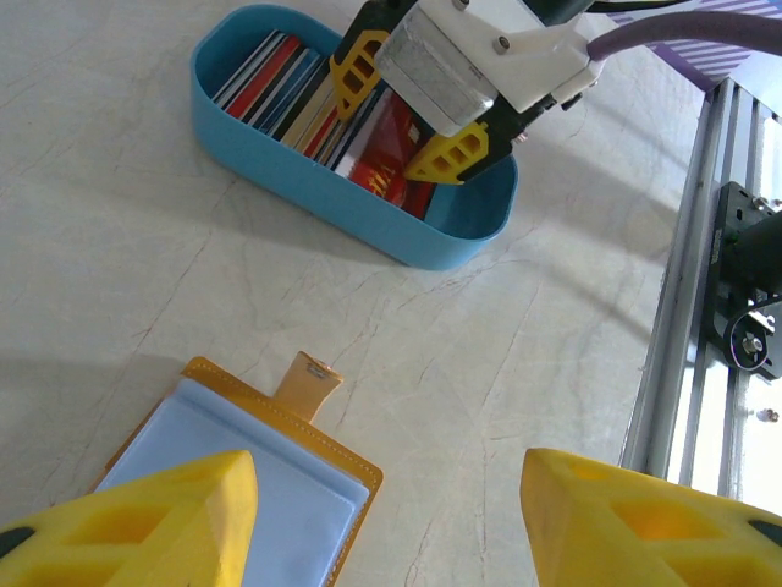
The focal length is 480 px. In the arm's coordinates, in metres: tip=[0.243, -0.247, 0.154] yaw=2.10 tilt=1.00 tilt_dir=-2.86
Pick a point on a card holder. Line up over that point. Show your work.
Card holder: pixel (298, 499)
Where the gripper would land: (279, 521)
Gap right in the picture ~ 0.007 m
Gap up in the picture ~ 0.008 m
Picture right, in the arm's axes = (cos(yaw), sin(yaw)) = (cos(2.10), sin(2.10)) = (-0.505, 0.863)
Picture up, in the arm's axes = (-sin(yaw), cos(yaw)) = (-0.863, -0.505)
Move = gap right * picture right + gap up * picture up = 0.007 * (-0.505, 0.863) + 0.008 * (-0.863, -0.505) = (-0.010, 0.002) m
Target = tip + move = (0.243, -0.247) + (-0.010, 0.002) = (0.233, -0.245) m
Distance to move = sqrt((-0.010)**2 + 0.002**2) = 0.010 m
Lined up to begin with (within 0.02 m)? 0.010 < 0.02, so yes
